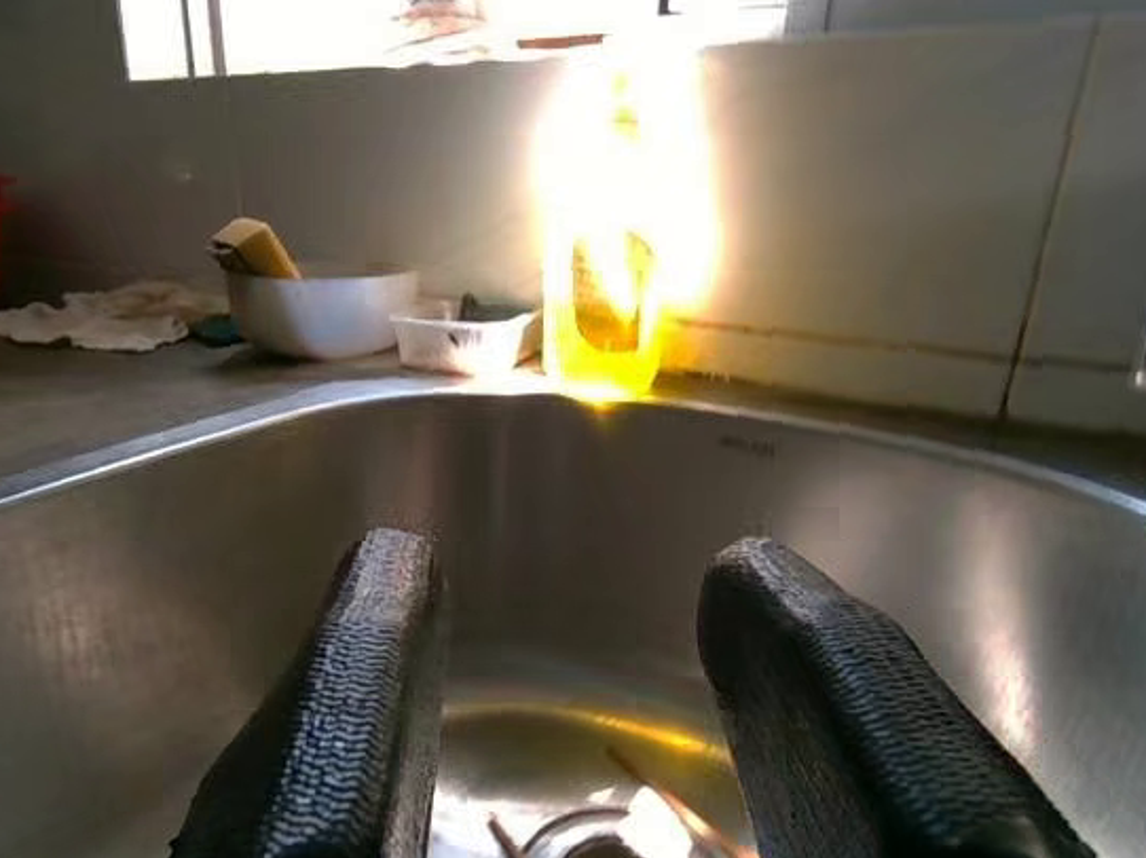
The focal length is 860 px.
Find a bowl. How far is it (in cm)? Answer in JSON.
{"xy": [324, 315], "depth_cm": 53.2}
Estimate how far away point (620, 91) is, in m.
0.50
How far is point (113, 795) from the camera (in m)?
0.38
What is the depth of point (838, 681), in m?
0.07
